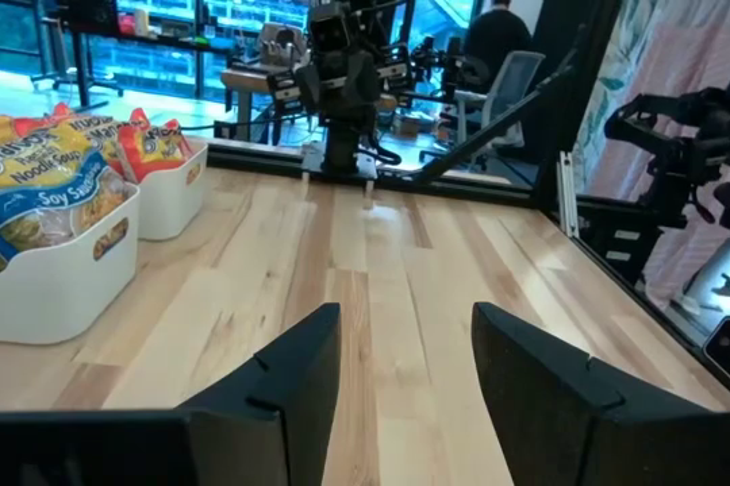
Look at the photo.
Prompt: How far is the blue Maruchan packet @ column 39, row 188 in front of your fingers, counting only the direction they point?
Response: 19.6 centimetres ahead.

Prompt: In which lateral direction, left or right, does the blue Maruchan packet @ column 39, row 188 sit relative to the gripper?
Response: My answer: left.

